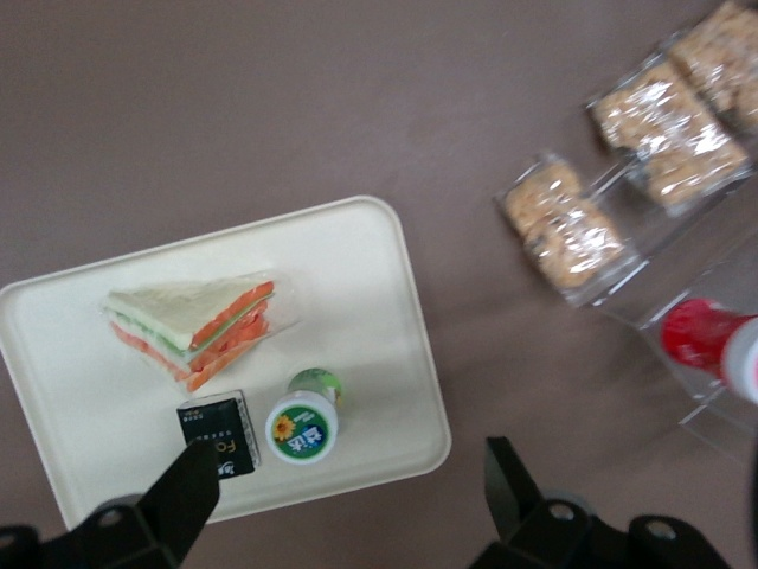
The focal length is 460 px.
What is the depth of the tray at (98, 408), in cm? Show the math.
Real size ≈ 38.9 cm
Edges: (29, 421), (424, 327)
Size in pixels = sqrt((424 - 29)^2 + (421 - 327)^2) = 406 px
Depth = focal length * real size / size in pixels = 460 * 38.9 / 406 = 44.1 cm
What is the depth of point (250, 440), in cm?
42.6
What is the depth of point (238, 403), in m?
0.422
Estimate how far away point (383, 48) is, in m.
0.394
